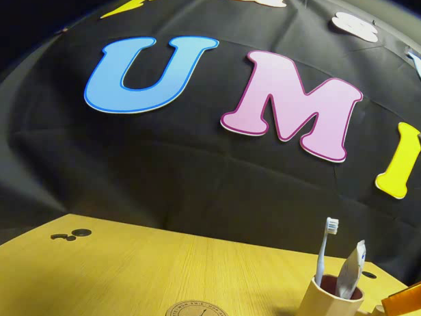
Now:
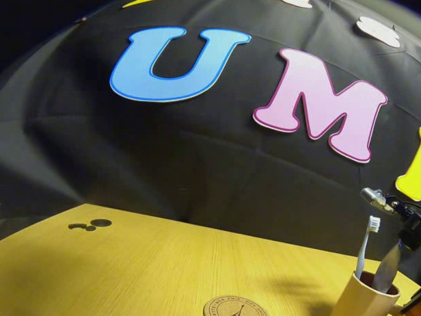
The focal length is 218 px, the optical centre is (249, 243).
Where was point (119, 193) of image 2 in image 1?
[99, 203]
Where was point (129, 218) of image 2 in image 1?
[109, 227]
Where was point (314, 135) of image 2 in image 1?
[284, 136]
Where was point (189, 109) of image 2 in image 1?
[159, 118]
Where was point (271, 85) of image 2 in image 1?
[239, 89]
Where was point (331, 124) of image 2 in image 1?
[302, 125]
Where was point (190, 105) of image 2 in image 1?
[159, 114]
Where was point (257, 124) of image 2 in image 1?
[225, 130]
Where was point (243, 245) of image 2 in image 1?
[218, 250]
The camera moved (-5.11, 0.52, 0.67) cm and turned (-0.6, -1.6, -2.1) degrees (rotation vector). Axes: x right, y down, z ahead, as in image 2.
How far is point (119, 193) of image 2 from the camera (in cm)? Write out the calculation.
In image 1: (99, 203)
Lens distortion: too large to triangulate
Estimated depth ≈ 51.1 cm
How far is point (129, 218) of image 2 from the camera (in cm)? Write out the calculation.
In image 1: (109, 227)
Lens distortion: too large to triangulate
Estimated depth ≈ 50.7 cm
